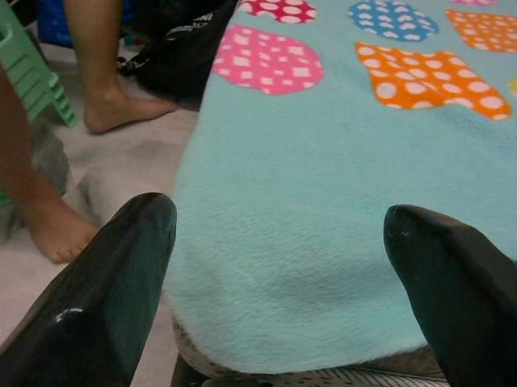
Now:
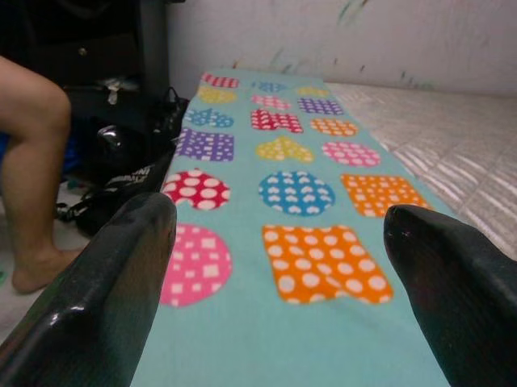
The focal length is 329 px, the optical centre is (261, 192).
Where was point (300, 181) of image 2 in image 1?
[396, 11]
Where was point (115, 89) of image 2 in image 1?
out of view
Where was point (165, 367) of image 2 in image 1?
[261, 136]
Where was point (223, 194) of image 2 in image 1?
[308, 13]
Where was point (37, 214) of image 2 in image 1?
[102, 49]
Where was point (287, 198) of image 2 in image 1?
[381, 24]
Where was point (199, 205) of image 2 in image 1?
[283, 19]
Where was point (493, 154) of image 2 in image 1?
out of view
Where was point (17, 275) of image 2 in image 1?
[88, 115]
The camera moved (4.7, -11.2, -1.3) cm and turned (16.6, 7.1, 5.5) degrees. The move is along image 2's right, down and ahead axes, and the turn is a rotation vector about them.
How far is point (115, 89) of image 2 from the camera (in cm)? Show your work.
In image 1: out of view, so can't triangulate
Depth ≈ 96.6 cm
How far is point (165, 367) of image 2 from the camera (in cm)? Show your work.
In image 1: (261, 136)
Lens distortion: small
Without the rotation = (261, 136) rotated by (-16.6, -7.1, -5.5) degrees = (219, 234)
Shift in y = 234 − 367 = -133 px
Pixels from centre = 234 − 192 = 42 px
Depth = (focal length × move down − pixels from centre × move ahead) / shift = (329 × (-11.2) − 42 × (-1.3)) / (-133) = (-3684.8 − (-54.6)) / (-133) = -3630.2 / (-133) = 27.3 cm
